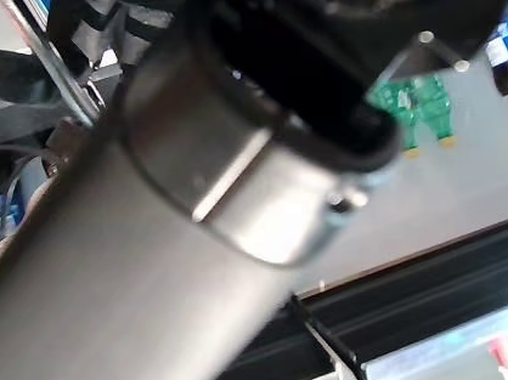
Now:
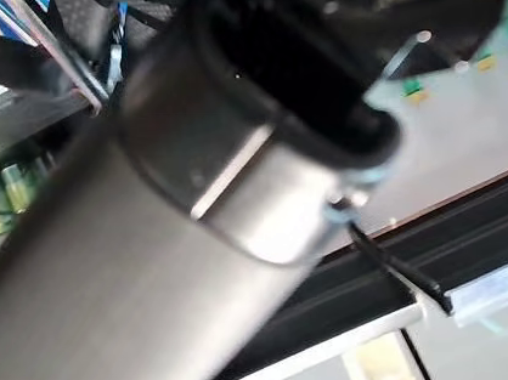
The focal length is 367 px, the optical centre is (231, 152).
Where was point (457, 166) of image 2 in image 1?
[381, 240]
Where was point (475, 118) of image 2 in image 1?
[400, 198]
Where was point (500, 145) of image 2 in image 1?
[418, 225]
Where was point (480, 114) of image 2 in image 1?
[404, 195]
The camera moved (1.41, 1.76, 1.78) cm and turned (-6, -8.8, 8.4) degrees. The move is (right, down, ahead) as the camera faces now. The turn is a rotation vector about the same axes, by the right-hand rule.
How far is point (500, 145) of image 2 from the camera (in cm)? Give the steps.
Match in image 1: (418, 225)
Lens distortion: small
Corrected for the turn = (418, 225) rotated by (6, 8.8, -8.4) degrees = (500, 156)
Shift in y = 156 - 145 = 11 px
Pixels from centre = 156 - 152 = 4 px
Depth = (focal length * move down - pixels from centre * move ahead) / shift = (367 * 1.76 - 4 * 1.78) / 11 = (645.92 - 7.12) / 11 = 638.8 / 11 = 58.1 cm
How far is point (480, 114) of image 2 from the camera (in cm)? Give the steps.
Match in image 1: (404, 195)
Lens distortion: small
Corrected for the turn = (404, 195) rotated by (6, 8.8, -8.4) degrees = (480, 126)
Shift in y = 126 - 114 = 12 px
Pixels from centre = 126 - 152 = -26 px
Depth = (focal length * move down - pixels from centre * move ahead) / shift = (367 * 1.76 - (-26) * 1.78) / 12 = (645.92 - (-46.28)) / 12 = 692.2 / 12 = 57.7 cm
